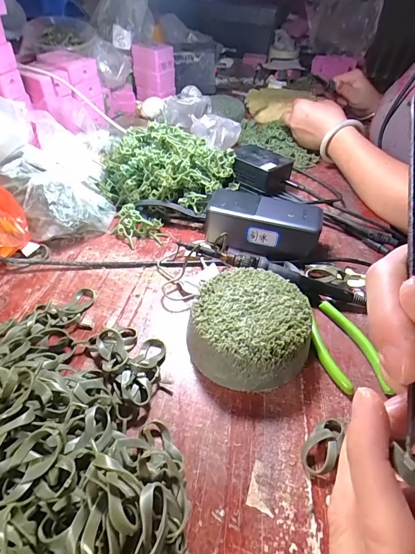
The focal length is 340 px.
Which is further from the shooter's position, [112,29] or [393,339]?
[112,29]

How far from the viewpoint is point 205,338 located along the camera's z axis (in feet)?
0.892

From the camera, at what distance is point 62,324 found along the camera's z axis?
0.313 meters

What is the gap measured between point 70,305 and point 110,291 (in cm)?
4.1

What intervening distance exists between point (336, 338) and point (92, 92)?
20.21 inches

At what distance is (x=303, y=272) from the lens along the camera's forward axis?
38.9 cm

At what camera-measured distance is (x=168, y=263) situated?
0.386 metres

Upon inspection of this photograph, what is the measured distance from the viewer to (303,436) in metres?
0.257

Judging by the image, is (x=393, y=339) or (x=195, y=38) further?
(x=195, y=38)

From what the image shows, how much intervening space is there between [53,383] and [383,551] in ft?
0.676

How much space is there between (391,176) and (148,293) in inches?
14.08

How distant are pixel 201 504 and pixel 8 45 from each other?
0.572 metres

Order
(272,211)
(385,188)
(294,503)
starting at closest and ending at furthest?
(294,503), (272,211), (385,188)

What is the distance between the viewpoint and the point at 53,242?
1.321ft

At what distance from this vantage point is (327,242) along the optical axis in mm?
430

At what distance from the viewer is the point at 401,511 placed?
0.093 meters

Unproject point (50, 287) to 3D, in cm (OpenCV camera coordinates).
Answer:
(-16.5, 1.1, 35.5)

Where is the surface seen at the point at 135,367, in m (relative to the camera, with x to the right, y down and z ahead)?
(-0.057, 0.072, 0.270)

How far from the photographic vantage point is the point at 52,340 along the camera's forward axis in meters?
0.308

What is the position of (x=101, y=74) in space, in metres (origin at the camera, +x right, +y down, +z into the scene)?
(-0.193, -0.368, 0.615)

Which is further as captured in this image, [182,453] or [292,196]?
[292,196]

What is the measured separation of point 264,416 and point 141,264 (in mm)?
208

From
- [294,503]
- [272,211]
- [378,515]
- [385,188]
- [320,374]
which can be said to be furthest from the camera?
[385,188]
